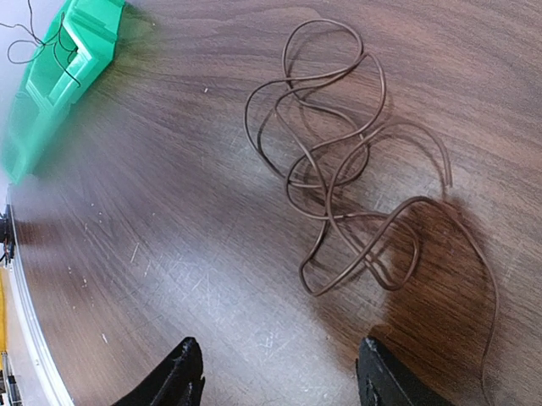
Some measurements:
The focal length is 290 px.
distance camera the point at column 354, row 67 about 12.5 cm
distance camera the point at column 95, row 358 about 21.2 cm
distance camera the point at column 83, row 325 about 22.8 cm
